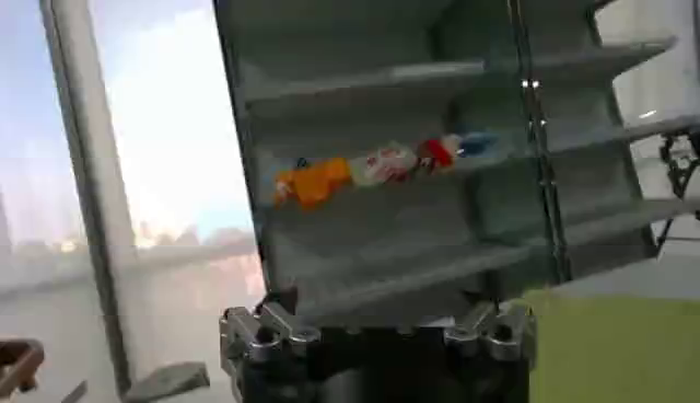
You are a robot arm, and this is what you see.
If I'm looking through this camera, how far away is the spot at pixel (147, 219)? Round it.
1.6 m
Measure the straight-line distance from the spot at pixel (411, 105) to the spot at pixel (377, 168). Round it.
0.6 m
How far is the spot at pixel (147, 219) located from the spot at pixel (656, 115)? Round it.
3.1 m
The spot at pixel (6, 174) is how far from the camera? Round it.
1.5 m
